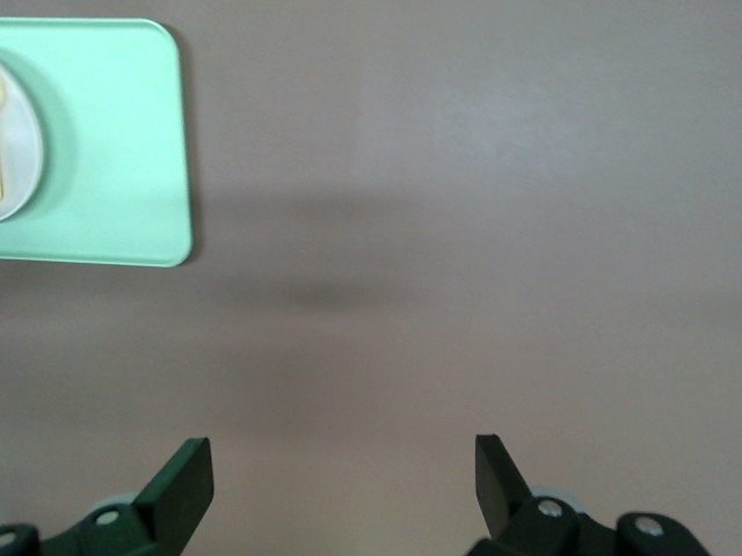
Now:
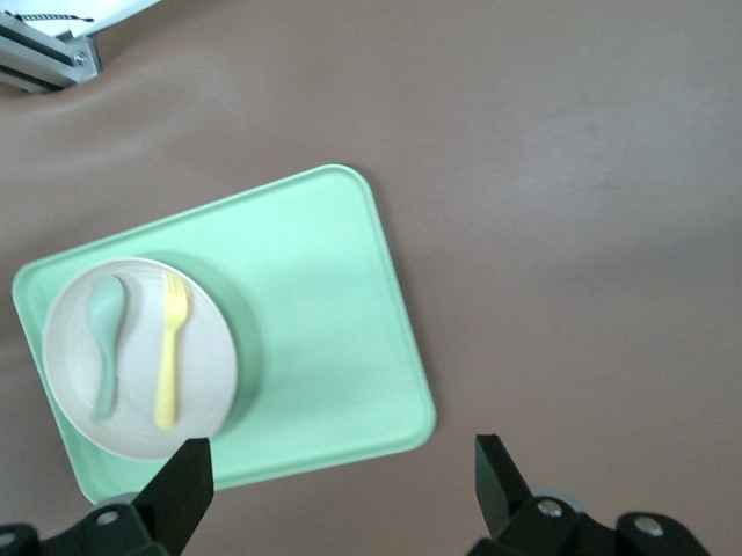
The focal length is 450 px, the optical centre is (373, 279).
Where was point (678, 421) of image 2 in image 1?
[361, 301]
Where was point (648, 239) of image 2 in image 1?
[374, 161]
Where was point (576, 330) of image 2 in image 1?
[308, 214]
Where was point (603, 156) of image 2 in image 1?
[358, 87]
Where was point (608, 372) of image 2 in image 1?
[322, 252]
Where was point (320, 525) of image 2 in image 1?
[94, 309]
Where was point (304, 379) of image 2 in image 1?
[101, 192]
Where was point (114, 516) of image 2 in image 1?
on the gripper
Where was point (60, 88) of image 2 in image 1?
out of view
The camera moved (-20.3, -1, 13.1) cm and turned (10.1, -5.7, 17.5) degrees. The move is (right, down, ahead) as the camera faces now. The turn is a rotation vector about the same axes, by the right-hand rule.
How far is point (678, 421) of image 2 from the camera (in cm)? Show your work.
Match in image 1: (361, 301)
Lens distortion: small
Corrected for the turn = (361, 301) rotated by (-10.1, 5.7, -17.5) degrees = (425, 377)
Shift in x = 425 - 678 = -253 px
Pixels from centre = 425 - 373 = 52 px
Depth = (focal length · move right - pixels from centre · move ahead) / shift = (450 · (-20.3) - 52 · 13.1) / (-253) = (-9135 - 681.2) / (-253) = -9816.2 / (-253) = 38.8 cm
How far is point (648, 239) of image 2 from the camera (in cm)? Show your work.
Match in image 1: (374, 161)
Lens distortion: small
Corrected for the turn = (374, 161) rotated by (-10.1, 5.7, -17.5) degrees = (395, 240)
Shift in x = 395 - 648 = -253 px
Pixels from centre = 395 - 373 = 22 px
Depth = (focal length · move right - pixels from centre · move ahead) / shift = (450 · (-20.3) - 22 · 13.1) / (-253) = (-9135 - 288.2) / (-253) = -9423.2 / (-253) = 37.2 cm
